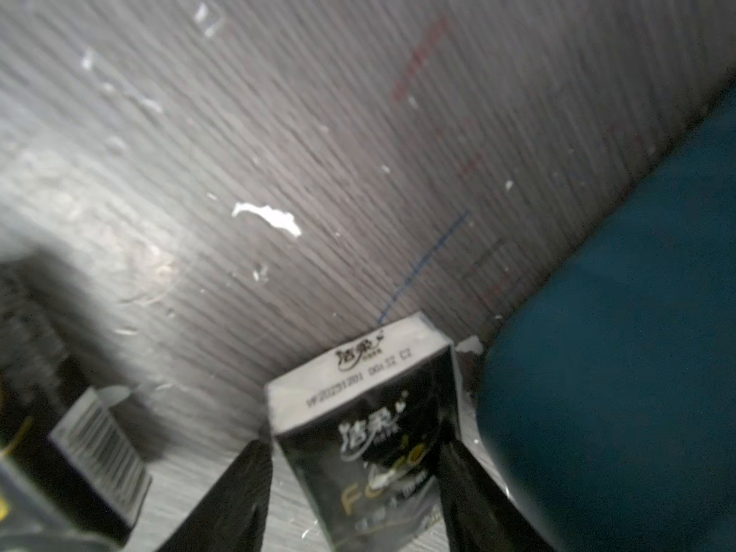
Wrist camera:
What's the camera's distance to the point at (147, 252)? 6.9 centimetres
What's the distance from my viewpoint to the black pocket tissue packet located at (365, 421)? 7.6 centimetres
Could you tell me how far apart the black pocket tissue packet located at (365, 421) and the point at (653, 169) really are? 11.0 centimetres
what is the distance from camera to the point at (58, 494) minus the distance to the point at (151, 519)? -3.3 centimetres
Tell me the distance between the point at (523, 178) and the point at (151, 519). 14.8 centimetres
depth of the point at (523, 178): 8.7 centimetres
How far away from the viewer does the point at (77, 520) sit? 6.5 centimetres
